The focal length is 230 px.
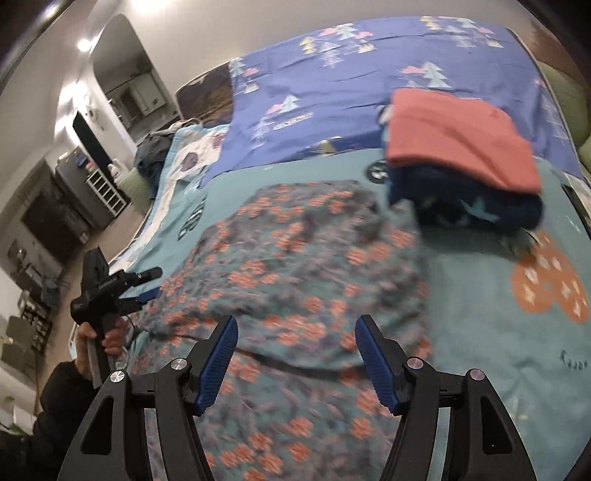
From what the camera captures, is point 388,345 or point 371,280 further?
point 371,280

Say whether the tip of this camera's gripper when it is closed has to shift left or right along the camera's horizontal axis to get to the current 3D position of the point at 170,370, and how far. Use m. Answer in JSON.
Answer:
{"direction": "left", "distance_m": 0.046}

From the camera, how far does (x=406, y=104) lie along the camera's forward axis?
0.635ft

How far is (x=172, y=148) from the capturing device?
90.3 cm

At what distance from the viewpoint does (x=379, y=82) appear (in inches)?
21.31

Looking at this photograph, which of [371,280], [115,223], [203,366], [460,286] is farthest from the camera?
[115,223]

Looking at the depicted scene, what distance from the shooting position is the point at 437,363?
5.05 inches

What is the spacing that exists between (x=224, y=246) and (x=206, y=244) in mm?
48

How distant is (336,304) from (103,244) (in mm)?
3597

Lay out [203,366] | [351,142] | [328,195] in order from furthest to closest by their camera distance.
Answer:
[351,142], [328,195], [203,366]

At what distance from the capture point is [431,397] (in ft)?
0.174

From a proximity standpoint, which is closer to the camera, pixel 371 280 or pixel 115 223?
pixel 371 280

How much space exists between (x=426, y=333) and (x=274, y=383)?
12.7 centimetres

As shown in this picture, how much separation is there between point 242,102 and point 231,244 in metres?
0.952

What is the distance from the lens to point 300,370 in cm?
16.7

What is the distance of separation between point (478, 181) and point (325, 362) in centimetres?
20.7

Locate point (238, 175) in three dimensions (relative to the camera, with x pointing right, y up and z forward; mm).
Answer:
(-151, 213, 546)

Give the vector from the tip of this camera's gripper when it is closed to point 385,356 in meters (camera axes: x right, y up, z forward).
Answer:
(0.034, -0.002, -0.050)

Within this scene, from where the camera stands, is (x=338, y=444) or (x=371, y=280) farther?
(x=371, y=280)

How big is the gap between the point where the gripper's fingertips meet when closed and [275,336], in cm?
7.7

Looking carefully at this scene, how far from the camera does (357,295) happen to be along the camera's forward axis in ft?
0.645

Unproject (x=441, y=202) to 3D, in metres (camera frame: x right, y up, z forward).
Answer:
(0.138, 0.053, 0.180)

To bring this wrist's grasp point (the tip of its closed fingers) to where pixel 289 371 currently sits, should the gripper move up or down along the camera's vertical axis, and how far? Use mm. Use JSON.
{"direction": "down", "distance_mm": 55}

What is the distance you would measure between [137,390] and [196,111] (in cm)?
138.5

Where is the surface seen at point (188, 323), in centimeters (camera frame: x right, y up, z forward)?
(-13.0, -7.8, 24.3)

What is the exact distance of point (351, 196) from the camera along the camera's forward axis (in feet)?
0.867

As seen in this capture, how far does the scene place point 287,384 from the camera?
0.532ft
